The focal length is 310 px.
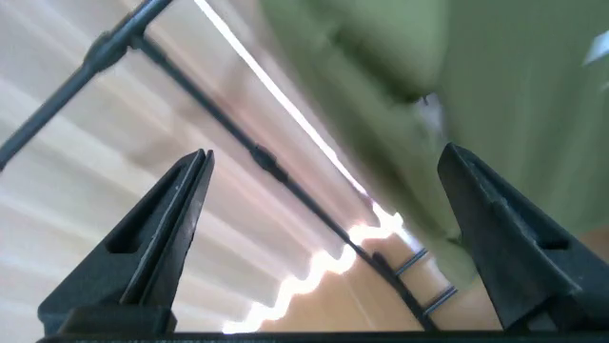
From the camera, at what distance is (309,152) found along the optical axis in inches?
39.86

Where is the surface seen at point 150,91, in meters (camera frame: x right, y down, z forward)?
(-0.363, -0.194, 0.729)

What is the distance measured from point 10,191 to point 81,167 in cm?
18.6

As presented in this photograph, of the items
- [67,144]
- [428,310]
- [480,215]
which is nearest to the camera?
[480,215]

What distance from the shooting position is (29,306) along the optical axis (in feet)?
3.15

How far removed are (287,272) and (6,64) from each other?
3.569 feet

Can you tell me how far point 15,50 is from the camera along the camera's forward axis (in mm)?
611

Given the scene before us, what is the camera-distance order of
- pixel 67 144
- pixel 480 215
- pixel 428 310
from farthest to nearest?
1. pixel 428 310
2. pixel 67 144
3. pixel 480 215

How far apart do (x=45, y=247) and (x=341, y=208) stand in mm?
973

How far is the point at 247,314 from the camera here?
1385 millimetres

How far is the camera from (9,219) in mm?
819

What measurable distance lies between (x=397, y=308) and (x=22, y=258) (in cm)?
122.5

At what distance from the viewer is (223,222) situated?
103.6 centimetres

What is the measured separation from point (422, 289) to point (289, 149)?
2.359 ft

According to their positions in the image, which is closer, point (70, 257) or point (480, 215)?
point (480, 215)

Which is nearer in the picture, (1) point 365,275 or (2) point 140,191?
(2) point 140,191

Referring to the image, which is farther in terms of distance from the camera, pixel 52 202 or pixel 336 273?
pixel 336 273

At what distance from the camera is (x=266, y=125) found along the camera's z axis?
2.933 feet

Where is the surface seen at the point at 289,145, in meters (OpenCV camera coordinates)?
(-0.041, -0.087, 0.963)

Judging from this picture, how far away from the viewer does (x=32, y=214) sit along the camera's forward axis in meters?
0.83

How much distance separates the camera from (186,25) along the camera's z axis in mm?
683

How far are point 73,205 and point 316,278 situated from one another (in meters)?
0.95

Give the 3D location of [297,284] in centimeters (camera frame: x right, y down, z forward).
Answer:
(-2.5, 50.2, 138.7)
